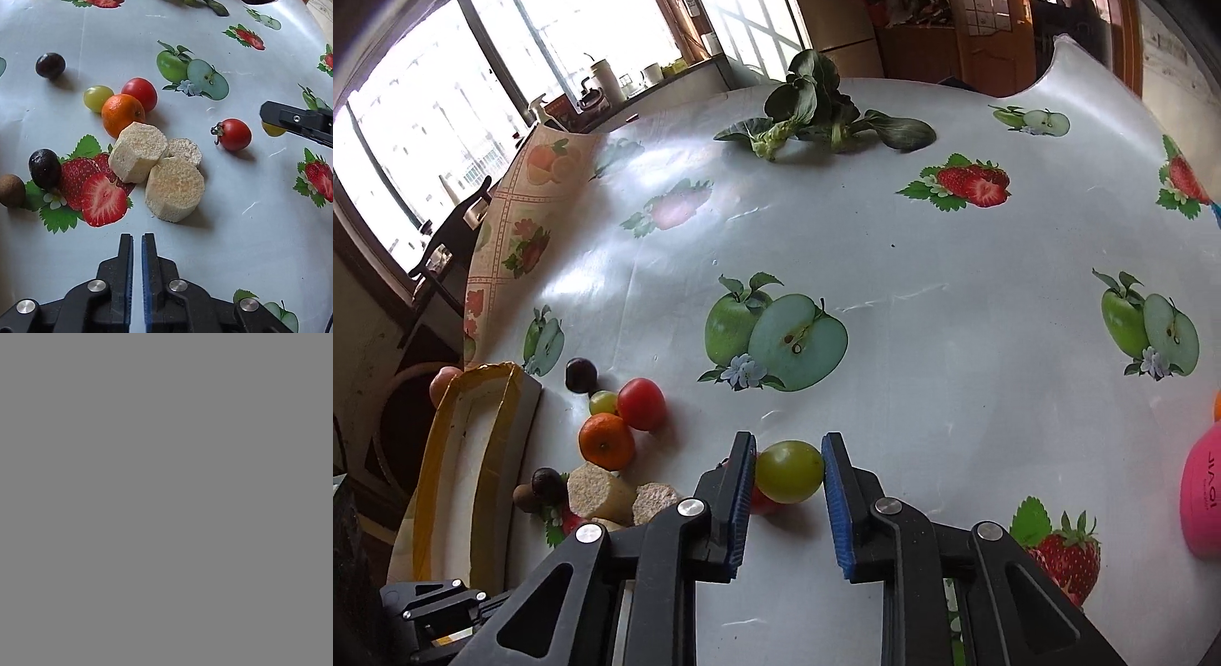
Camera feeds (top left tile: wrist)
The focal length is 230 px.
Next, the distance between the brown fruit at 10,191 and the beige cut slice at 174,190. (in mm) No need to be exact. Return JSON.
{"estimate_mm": 108}
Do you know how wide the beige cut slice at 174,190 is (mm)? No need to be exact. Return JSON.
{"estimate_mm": 38}
